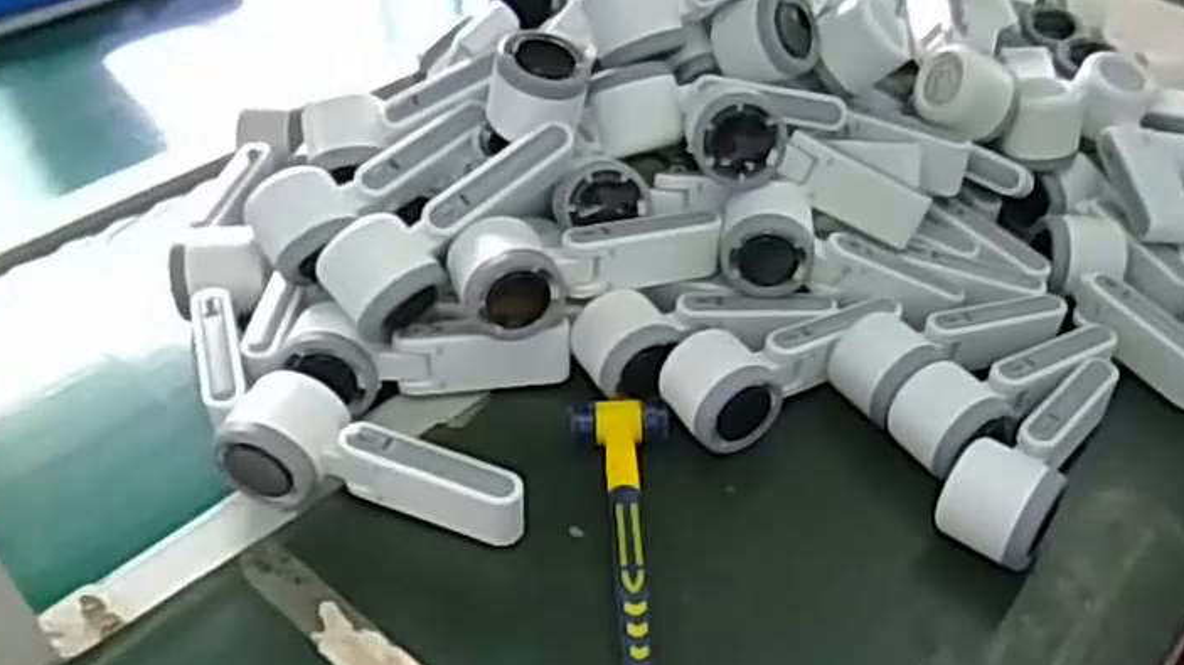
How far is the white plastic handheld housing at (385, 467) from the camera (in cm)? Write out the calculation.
Endpoints: (227, 412), (512, 546)
Actual size: about 16.9 cm
Size in the image = sqrt((512 - 227)^2 + (546 - 412)^2) = 315 px
Focal length: about 1110 px
Distance = focal length * actual size / size in the image = 1110 * 16.9 / 315 = 59.6 cm
